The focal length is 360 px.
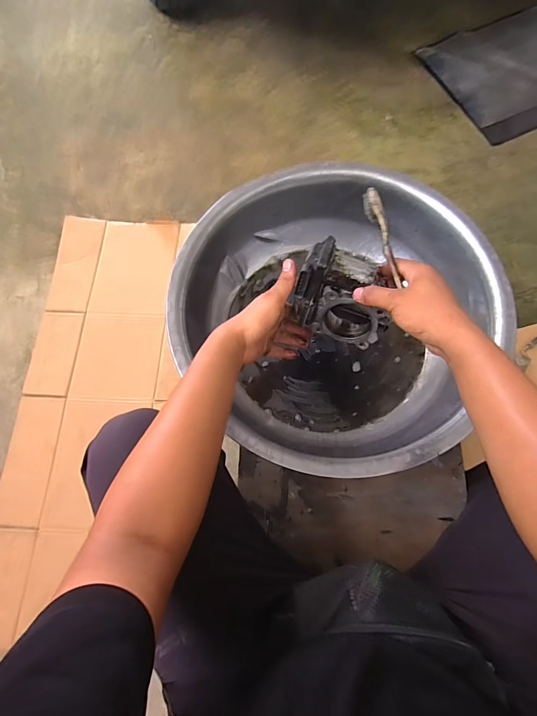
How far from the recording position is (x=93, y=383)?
41.14 inches

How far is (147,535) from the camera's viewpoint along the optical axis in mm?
306

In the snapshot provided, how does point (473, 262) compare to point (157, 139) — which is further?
point (157, 139)

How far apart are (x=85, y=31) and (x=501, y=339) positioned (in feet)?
6.125

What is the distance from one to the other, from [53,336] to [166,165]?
27.54 inches

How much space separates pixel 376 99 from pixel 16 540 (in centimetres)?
178.3

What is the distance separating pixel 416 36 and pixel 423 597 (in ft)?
6.460

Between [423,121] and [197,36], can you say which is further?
[197,36]

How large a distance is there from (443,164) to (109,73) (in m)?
1.300

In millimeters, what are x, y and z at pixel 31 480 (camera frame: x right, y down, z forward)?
(-616, 318, 928)

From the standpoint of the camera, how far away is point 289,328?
0.547m

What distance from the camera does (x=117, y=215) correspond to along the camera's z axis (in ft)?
3.881

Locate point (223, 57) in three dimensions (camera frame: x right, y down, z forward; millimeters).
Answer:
(-174, -1153, 1373)

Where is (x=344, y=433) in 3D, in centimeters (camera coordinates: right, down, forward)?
(12.7, 12.6, 59.6)

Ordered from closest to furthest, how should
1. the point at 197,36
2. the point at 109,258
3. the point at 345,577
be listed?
the point at 345,577 → the point at 109,258 → the point at 197,36

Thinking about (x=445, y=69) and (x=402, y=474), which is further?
(x=445, y=69)

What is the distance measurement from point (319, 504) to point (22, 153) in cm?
150.2

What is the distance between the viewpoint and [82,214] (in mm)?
1176

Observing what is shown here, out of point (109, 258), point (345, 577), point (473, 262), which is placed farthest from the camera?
point (109, 258)

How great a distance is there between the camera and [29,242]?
1.154m

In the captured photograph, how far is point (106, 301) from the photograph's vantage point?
1110mm

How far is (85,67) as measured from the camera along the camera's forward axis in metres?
1.366

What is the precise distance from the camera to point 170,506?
12.61 inches
